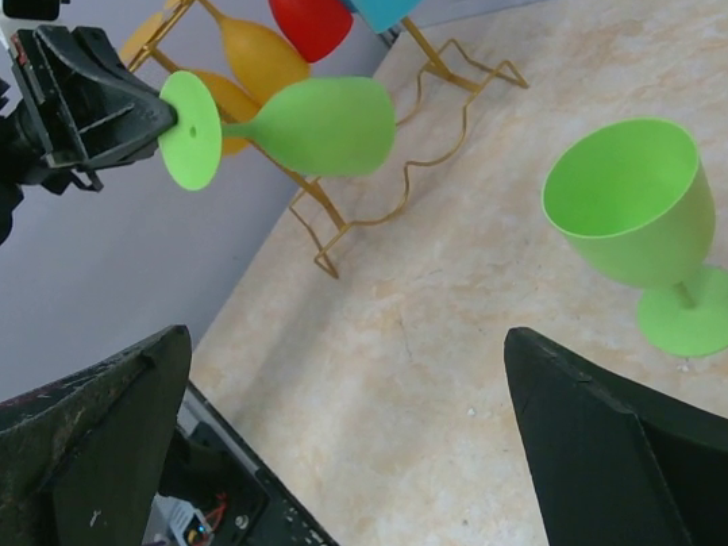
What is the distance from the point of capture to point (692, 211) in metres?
0.268

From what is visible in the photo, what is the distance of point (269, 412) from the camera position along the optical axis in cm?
64.5

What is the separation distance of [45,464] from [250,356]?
2.197 ft

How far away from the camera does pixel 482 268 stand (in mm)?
542

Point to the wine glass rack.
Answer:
[403, 164]

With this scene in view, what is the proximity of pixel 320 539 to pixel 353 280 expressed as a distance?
0.297 metres

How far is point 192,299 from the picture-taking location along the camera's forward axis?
889 millimetres

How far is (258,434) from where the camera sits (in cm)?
63.8

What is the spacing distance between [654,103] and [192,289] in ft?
2.331

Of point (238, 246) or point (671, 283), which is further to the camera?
point (238, 246)

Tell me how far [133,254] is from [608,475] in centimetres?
83.3

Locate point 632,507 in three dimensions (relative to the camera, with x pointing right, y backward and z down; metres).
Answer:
(0.042, -0.084, 0.037)

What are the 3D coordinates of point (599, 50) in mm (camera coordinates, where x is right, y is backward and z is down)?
(267, -593, -253)

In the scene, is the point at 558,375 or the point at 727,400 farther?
the point at 727,400

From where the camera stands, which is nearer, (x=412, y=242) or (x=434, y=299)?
(x=434, y=299)

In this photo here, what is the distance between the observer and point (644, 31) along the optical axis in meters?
0.563

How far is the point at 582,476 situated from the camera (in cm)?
10.1

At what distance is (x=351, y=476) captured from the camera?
0.515 metres
